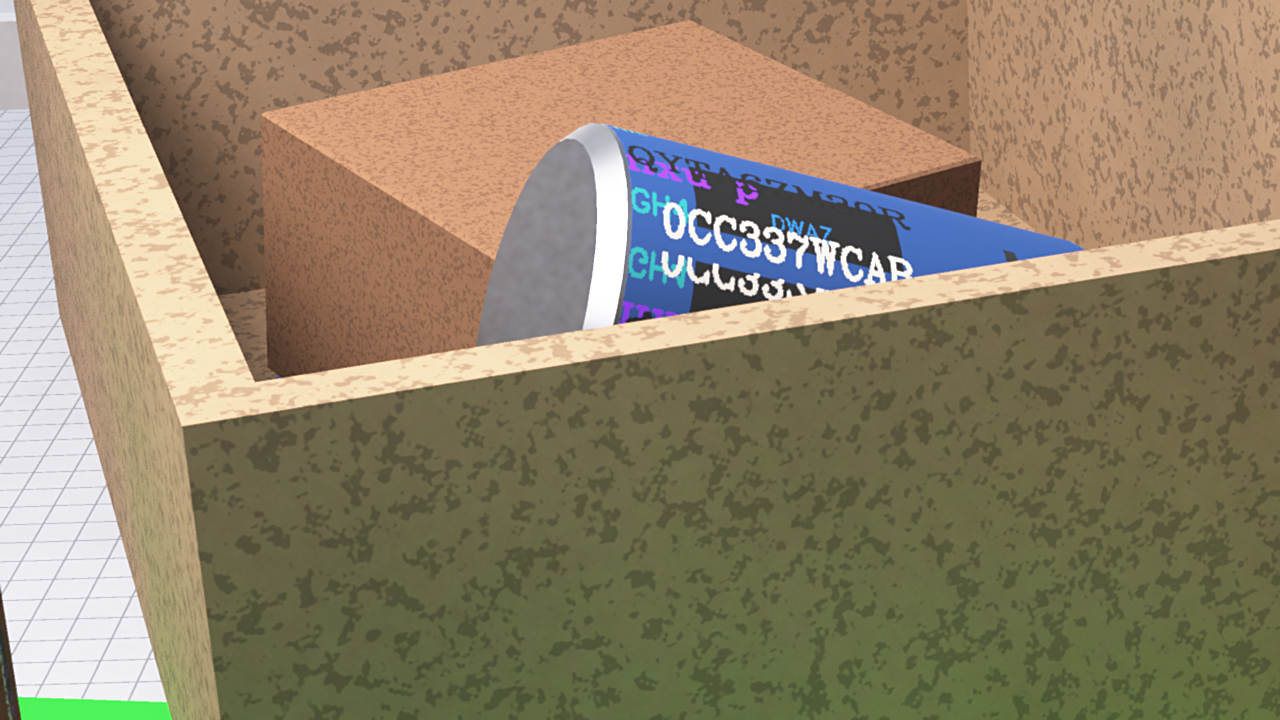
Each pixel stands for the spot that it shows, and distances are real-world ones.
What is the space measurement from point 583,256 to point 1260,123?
25.4 centimetres

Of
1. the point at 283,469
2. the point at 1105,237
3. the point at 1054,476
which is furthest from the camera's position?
the point at 1105,237

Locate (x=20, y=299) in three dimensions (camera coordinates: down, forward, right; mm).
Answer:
(-18, 890, -188)

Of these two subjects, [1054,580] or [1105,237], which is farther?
[1105,237]

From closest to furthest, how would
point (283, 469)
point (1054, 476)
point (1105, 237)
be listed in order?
point (283, 469) → point (1054, 476) → point (1105, 237)

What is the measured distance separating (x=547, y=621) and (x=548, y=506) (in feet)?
0.070

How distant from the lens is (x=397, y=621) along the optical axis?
0.492 meters

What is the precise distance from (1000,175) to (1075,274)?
0.396m

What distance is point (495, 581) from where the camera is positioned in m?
0.495

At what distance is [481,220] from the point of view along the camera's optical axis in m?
0.630

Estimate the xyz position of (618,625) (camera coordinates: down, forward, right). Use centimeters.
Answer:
(4.6, 50.4, -0.4)

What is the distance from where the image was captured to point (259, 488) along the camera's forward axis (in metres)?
0.477

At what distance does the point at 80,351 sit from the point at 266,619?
1.008ft

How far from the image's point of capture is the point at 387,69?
862 mm

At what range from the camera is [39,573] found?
70.6cm

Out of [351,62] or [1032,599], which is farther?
[351,62]

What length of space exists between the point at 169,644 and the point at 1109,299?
21.0cm

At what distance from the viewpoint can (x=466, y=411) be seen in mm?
482

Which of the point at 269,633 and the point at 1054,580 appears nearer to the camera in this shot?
the point at 269,633

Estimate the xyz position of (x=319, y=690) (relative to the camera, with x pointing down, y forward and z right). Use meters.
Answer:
(0.056, 0.493, -0.054)

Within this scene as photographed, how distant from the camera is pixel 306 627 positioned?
0.488m

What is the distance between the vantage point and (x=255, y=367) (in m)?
0.815

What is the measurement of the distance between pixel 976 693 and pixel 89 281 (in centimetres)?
25.1
